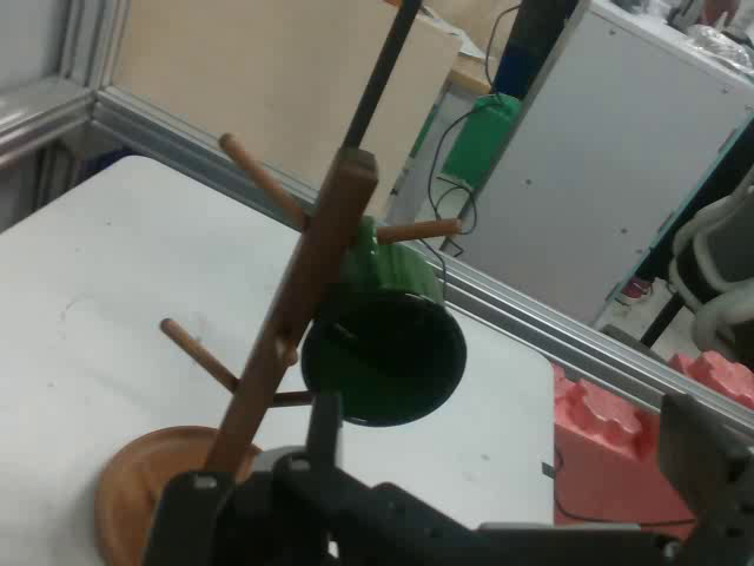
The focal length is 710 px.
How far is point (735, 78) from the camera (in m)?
1.104
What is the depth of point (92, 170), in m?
1.159
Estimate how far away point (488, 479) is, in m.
0.691
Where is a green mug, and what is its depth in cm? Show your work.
Location: (383, 344)
Edges: (352, 421), (428, 264)
Apparent span = sqrt((428 - 352)**2 + (421 - 264)**2) = 174 px
True span ~ 10.4 cm
Distance from the camera = focal length * true span / apparent span = 710 * 10.4 / 174 = 42.4 cm
